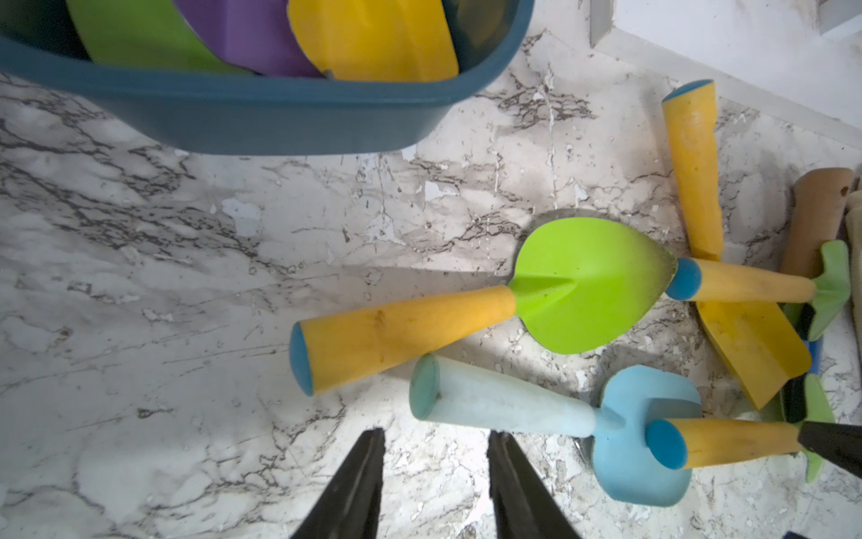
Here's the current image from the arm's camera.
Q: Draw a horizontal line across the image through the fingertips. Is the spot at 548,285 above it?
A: yes
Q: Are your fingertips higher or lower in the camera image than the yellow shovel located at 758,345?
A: lower
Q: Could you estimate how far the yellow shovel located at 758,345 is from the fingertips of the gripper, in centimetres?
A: 25.0 cm
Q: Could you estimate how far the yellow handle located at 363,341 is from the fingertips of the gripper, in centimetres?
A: 4.1 cm
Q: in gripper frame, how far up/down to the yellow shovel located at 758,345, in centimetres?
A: 4.6 cm down
